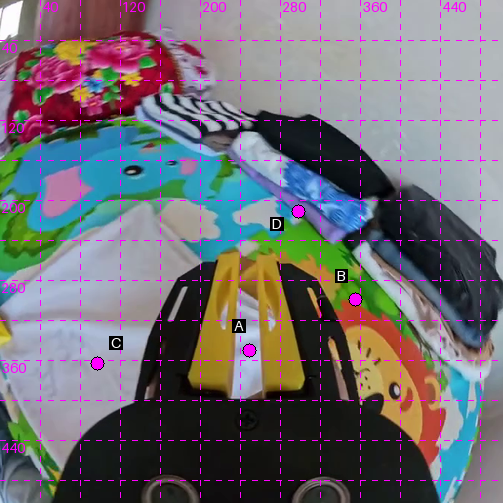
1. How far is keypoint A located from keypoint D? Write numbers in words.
thirty-six centimetres
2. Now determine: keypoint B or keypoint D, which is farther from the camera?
keypoint D
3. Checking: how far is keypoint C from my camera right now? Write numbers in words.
eighteen centimetres
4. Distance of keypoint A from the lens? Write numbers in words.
twenty-five centimetres
